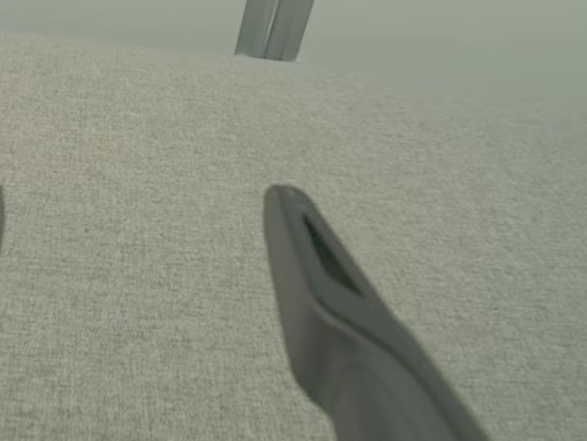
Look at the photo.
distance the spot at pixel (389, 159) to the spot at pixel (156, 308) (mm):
174
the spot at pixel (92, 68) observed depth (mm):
379
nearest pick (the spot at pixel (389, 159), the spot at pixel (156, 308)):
spot at pixel (156, 308)
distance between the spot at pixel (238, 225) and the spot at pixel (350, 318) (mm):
208
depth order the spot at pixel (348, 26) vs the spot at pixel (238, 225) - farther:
spot at pixel (348, 26)
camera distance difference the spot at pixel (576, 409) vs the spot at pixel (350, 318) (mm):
183
